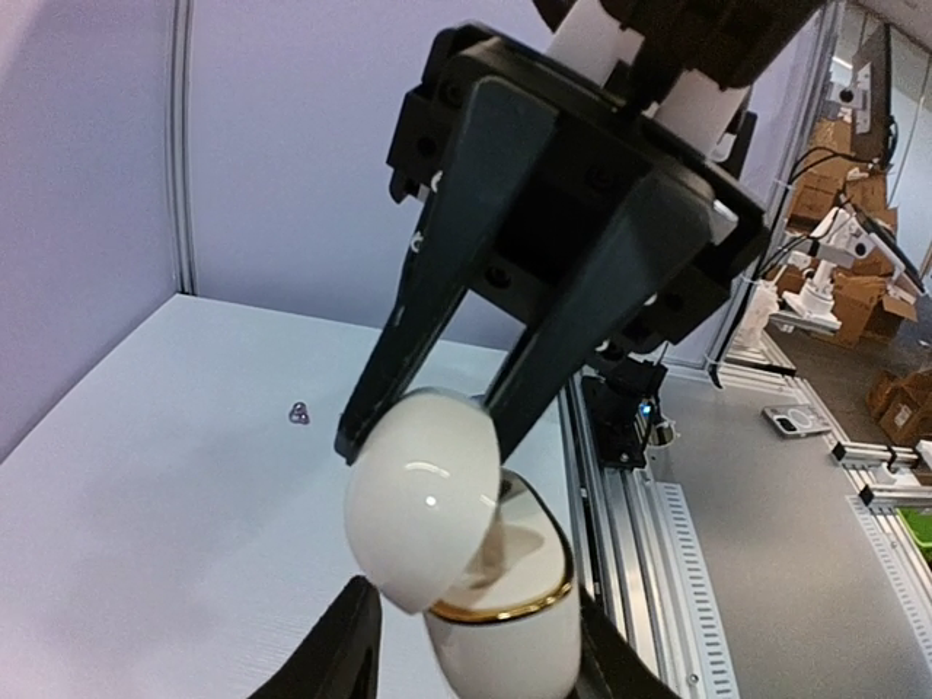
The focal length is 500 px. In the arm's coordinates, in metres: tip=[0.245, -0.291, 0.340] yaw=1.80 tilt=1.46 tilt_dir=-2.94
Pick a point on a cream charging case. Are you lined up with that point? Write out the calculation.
Cream charging case: pixel (455, 538)
Spot straight below the gripper: (463, 599)
Offset right in the picture ~ -0.008 m
Offset up in the picture ~ -0.012 m (measured in the arm's xy plane; from this camera angle, the point appears above the landing spot)
Picture right, in the arm's axes = (cos(yaw), sin(yaw)) = (cos(1.80), sin(1.80)) = (-0.227, 0.974)
Picture up, in the arm's axes = (-sin(yaw), cos(yaw)) = (-0.974, -0.227)
Move = offset right * picture right + offset up * picture up = -0.008 * (-0.227, 0.974) + (-0.012) * (-0.974, -0.227) = (0.014, -0.005) m
Goal = tip + move = (0.245, -0.291) + (0.014, -0.005) = (0.259, -0.296) m
Distance to move = sqrt(0.014**2 + (-0.005)**2) = 0.015 m
Lined up (within 0.02 m)? 0.015 < 0.02, so yes
